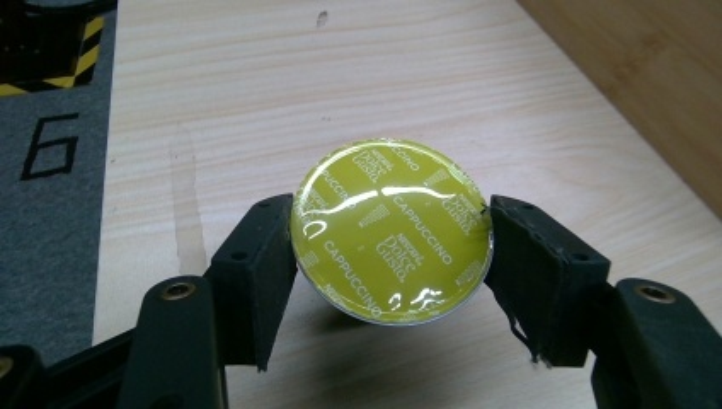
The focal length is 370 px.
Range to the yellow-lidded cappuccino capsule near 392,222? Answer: Approximately 8.7 centimetres.
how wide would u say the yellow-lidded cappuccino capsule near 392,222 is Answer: Approximately 4.7 centimetres.
